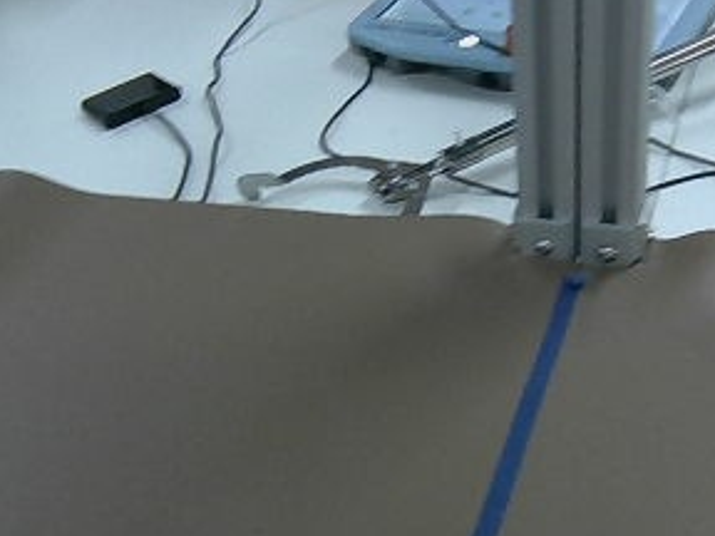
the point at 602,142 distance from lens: 55 cm
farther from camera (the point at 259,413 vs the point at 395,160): the point at 395,160
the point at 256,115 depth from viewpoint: 101 cm
